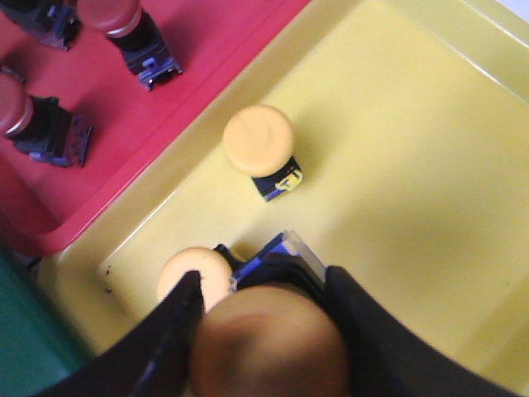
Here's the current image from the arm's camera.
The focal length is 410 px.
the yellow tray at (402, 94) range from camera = 0.277 metres
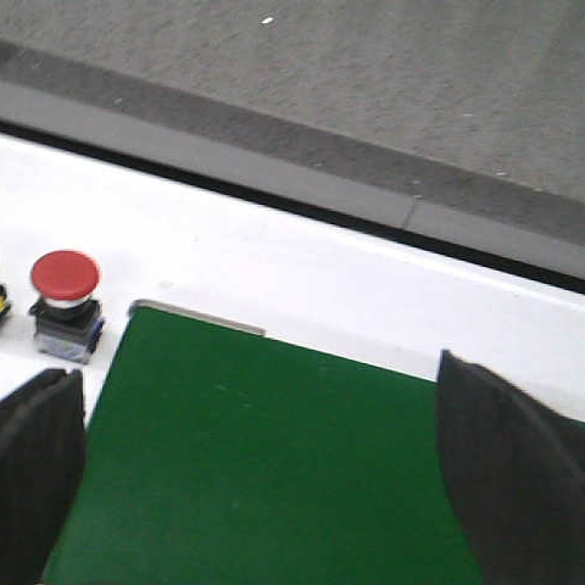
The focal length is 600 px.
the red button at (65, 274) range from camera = 0.344 metres
